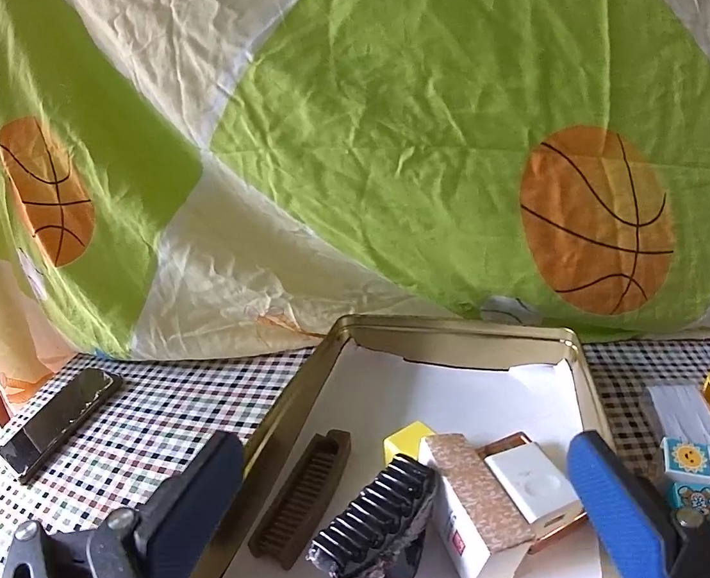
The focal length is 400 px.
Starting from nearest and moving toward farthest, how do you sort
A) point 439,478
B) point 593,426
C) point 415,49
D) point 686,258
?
point 439,478 < point 593,426 < point 415,49 < point 686,258

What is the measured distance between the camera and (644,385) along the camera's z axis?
0.261 m

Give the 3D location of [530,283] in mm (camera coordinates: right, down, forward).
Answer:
(137, -6, 284)

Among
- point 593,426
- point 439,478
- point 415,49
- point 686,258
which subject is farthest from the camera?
point 686,258

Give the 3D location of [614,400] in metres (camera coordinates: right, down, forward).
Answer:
(0.207, 0.088, 0.256)

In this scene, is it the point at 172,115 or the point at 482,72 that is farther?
the point at 172,115

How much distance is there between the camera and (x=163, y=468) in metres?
0.240

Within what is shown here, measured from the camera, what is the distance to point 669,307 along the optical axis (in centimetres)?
27.5

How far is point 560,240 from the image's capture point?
265mm

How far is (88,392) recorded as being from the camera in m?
0.314

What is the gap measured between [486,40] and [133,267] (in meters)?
0.347

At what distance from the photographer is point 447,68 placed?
9.10 inches

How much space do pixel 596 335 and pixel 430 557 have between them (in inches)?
10.91

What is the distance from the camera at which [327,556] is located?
0.133 m

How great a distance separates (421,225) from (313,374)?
0.442ft

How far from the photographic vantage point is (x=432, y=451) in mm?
180

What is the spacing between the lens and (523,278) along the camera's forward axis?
0.282 m

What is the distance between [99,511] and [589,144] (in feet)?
1.439

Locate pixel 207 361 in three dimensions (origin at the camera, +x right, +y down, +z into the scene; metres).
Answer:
(-0.150, 0.070, 0.370)

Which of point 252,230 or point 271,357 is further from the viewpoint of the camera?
point 271,357

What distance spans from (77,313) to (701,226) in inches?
23.86

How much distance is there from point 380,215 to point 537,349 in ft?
0.534

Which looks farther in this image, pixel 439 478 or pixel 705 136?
pixel 705 136
